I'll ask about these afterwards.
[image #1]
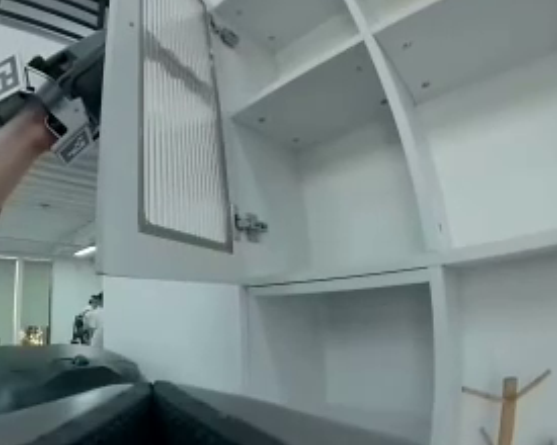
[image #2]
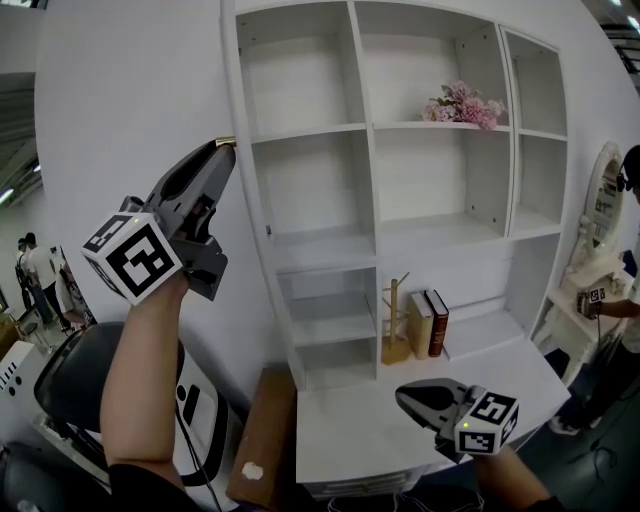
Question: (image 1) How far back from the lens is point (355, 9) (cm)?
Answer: 43.1 cm or so.

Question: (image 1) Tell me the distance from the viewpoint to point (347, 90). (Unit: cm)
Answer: Depth: 54.4 cm.

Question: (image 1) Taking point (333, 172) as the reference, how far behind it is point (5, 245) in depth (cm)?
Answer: Depth difference is 303.2 cm.

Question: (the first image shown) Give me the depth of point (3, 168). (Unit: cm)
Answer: Its depth is about 24.6 cm.

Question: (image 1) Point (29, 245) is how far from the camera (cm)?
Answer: Roughly 407.9 cm from the viewpoint.

